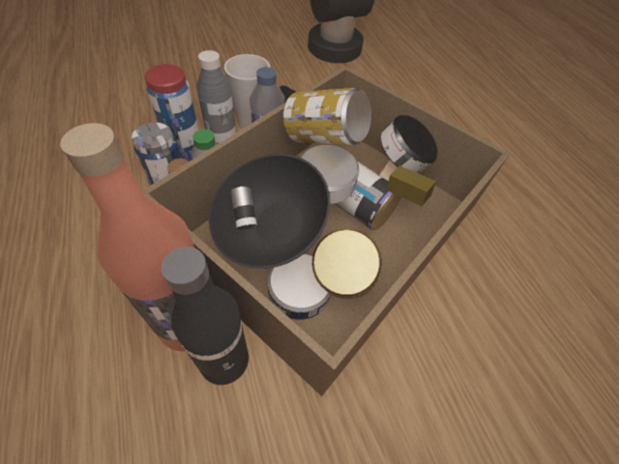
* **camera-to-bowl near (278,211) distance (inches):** 19.5
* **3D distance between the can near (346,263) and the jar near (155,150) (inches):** 12.4
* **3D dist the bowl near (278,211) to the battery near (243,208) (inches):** 2.1
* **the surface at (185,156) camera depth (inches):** 24.1
